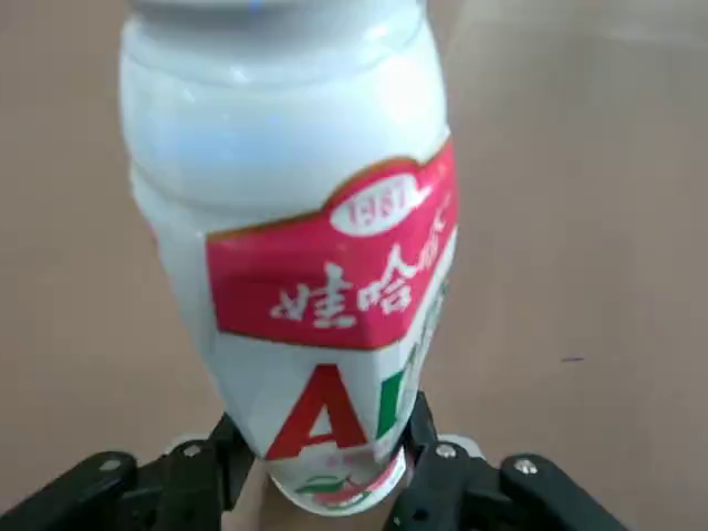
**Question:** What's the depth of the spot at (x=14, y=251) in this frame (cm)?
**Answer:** 26

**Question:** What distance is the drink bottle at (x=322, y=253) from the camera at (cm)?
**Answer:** 6

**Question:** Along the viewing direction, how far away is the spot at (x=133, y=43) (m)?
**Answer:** 0.05

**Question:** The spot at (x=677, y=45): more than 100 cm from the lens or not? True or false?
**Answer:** false

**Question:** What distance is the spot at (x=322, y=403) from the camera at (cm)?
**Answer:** 8

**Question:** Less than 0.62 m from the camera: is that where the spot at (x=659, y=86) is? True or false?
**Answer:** true

